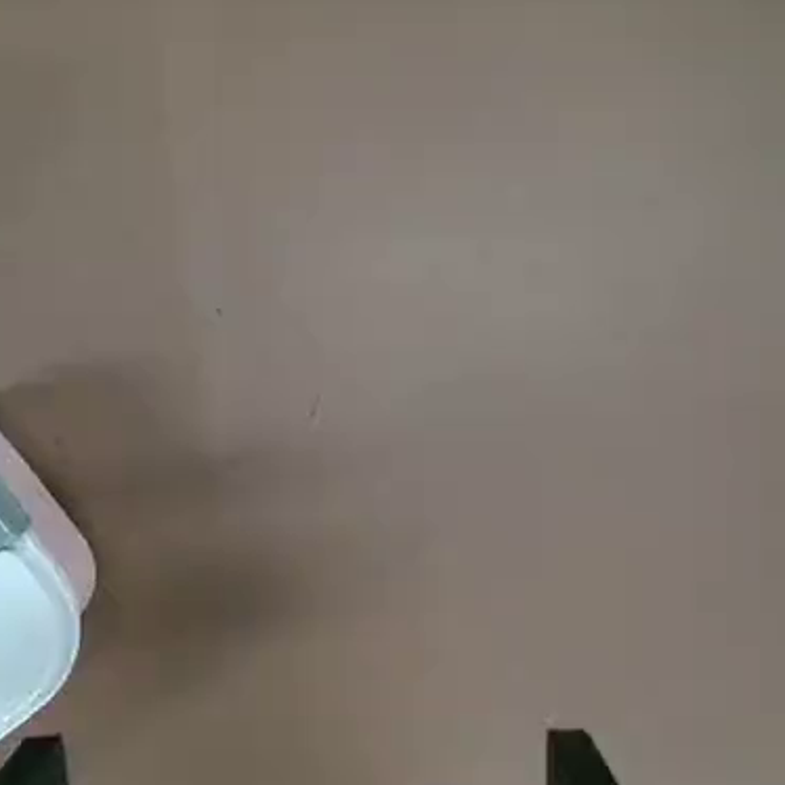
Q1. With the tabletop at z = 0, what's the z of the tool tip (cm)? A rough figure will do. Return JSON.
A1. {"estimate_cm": 46}

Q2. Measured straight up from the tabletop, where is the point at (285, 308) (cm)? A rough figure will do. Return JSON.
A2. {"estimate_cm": 0}

